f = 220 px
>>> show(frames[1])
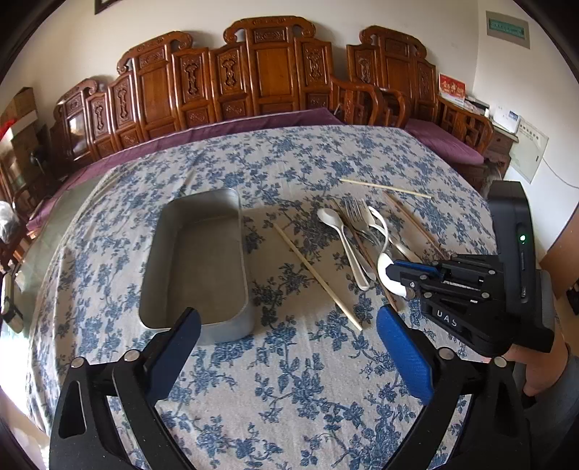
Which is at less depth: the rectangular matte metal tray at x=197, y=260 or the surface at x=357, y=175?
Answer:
the rectangular matte metal tray at x=197, y=260
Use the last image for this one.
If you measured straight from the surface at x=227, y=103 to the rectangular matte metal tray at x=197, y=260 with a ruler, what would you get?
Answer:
approximately 112.6 cm
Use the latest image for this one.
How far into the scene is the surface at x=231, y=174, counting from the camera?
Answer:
approximately 44.1 cm
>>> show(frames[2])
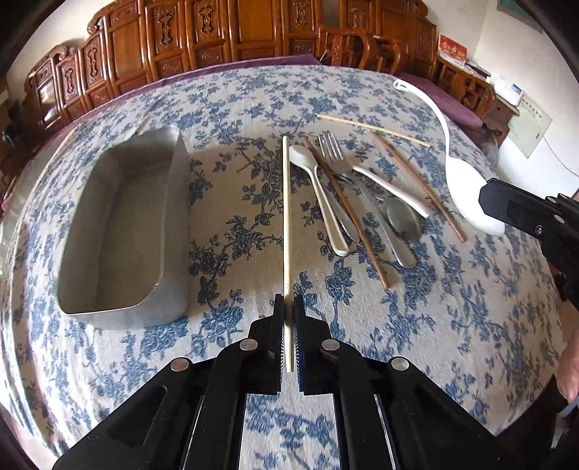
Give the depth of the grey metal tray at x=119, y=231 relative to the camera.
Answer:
approximately 19.4 cm
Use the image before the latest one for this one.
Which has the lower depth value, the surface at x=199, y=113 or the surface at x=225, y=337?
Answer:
the surface at x=225, y=337
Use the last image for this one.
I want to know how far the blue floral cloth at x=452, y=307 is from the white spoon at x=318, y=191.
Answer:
approximately 17.7 cm
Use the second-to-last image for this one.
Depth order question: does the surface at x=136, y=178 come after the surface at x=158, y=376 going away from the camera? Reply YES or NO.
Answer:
YES
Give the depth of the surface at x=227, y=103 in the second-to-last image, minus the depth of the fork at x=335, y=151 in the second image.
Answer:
77.1 cm
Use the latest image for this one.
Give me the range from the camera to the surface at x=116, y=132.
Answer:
approximately 30.6 cm
